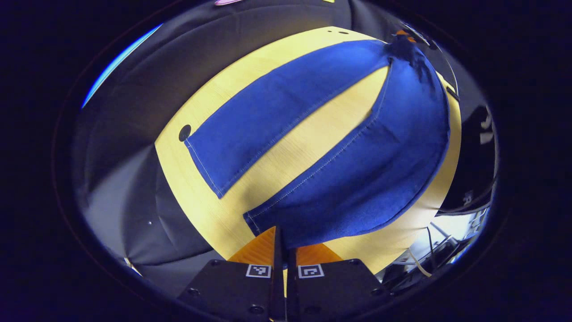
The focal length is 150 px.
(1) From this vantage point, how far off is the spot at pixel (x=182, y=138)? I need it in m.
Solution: about 0.32 m
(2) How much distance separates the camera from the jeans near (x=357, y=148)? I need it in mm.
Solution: about 219 mm
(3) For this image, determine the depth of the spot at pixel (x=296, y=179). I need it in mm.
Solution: about 233 mm
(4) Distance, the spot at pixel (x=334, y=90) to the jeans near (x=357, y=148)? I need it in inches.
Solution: about 6 in
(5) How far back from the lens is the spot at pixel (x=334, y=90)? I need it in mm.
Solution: about 260 mm
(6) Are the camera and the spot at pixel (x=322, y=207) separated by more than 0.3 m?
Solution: no
